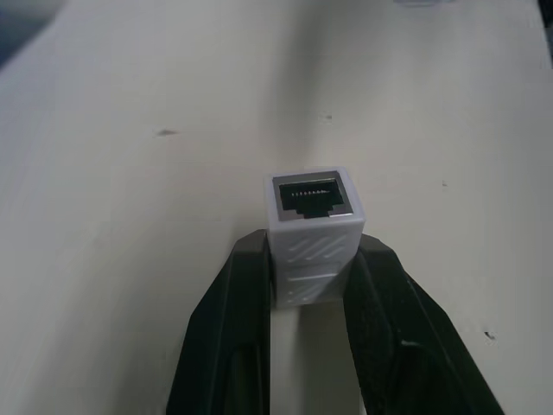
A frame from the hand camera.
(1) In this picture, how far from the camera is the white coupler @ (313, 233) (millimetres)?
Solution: 74
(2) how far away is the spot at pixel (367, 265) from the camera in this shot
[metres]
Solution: 0.075
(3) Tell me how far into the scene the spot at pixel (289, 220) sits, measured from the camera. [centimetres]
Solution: 7.5
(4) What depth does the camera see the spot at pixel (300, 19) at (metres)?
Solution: 0.174
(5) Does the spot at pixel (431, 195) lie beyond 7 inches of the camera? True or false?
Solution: false
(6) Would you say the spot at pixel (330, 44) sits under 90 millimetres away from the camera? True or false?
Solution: false
